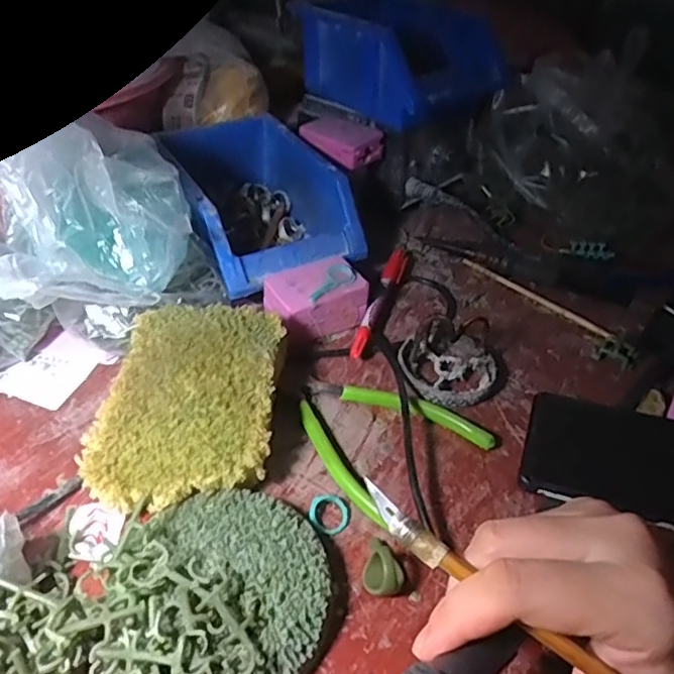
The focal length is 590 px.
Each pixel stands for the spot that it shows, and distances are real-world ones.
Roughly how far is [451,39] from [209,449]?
46.2 cm

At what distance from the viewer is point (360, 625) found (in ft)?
0.95

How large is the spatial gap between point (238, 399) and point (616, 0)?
0.77 metres

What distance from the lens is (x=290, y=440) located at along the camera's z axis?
371 millimetres

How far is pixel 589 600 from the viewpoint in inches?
7.40

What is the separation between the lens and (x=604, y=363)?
44.1 centimetres

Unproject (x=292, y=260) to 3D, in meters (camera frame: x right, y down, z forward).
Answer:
(-0.035, -0.059, 0.453)

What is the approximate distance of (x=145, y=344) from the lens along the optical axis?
357 mm

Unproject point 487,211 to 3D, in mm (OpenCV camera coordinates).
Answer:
(152, -126, 592)

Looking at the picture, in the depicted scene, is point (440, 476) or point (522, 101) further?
point (522, 101)

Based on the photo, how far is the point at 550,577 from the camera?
193mm

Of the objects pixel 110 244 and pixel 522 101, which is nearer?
pixel 110 244

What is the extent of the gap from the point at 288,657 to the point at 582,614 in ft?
0.44

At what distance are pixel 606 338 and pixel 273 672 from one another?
1.134 ft

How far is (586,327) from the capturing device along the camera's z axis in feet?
1.55

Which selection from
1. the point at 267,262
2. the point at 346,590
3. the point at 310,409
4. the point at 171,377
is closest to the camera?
the point at 346,590

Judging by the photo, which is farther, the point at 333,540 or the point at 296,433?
the point at 296,433

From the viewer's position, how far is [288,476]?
35.3 cm

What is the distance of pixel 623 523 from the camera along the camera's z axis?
0.21 m

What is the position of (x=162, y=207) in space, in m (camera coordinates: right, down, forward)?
(-0.114, -0.085, 0.385)

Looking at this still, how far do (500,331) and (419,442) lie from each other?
0.14 metres

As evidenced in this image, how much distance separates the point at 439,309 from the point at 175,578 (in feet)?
0.97

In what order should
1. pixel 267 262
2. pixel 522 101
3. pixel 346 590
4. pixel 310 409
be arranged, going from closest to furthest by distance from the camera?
pixel 346 590 → pixel 310 409 → pixel 267 262 → pixel 522 101
